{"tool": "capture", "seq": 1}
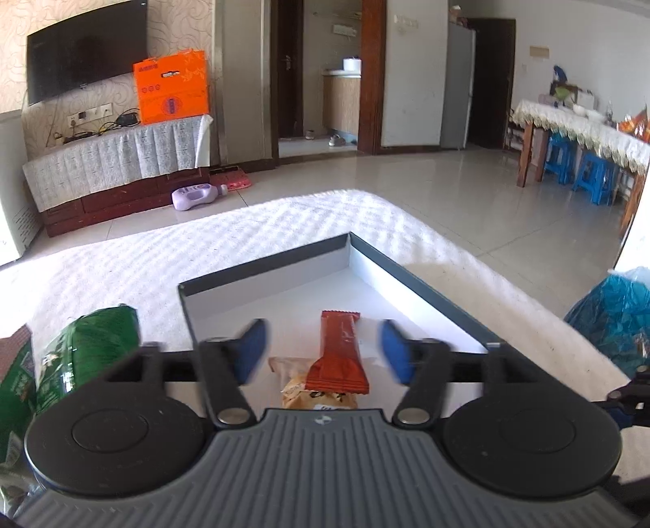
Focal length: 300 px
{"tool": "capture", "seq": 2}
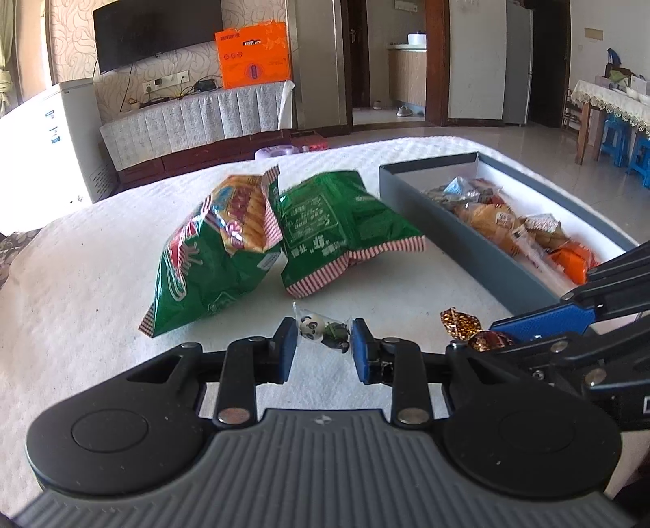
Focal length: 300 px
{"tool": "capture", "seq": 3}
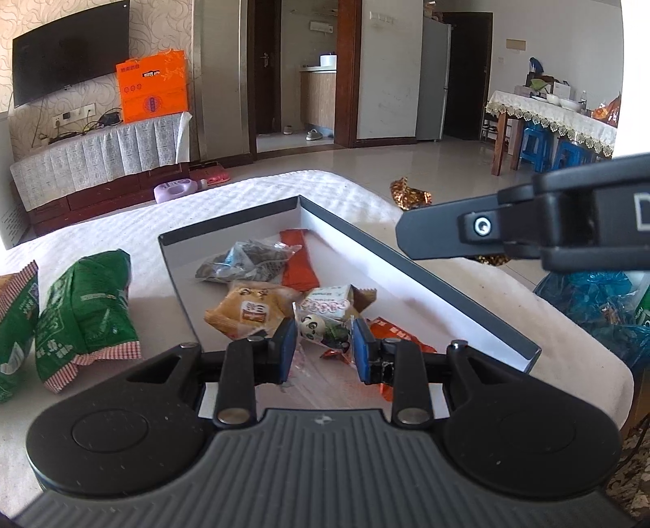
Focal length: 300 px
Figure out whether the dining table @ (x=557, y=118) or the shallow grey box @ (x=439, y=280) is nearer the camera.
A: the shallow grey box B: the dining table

A

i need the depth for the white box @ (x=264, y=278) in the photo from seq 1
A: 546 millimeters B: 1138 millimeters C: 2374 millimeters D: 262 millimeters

D

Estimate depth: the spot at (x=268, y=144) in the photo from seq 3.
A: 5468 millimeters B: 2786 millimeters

B

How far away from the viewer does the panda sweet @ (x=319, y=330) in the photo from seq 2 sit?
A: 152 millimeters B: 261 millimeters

A

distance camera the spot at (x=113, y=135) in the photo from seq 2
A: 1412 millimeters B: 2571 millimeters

A

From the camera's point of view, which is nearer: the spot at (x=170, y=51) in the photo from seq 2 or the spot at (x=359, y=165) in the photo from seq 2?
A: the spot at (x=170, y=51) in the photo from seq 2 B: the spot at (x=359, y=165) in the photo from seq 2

B

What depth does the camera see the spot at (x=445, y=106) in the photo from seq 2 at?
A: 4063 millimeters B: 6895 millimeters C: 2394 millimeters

C

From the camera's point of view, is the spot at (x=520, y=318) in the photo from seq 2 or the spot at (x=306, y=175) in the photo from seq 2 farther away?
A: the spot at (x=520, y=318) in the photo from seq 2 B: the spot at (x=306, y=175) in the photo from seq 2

B

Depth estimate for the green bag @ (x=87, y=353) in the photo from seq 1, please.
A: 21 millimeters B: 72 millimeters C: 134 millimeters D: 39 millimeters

C

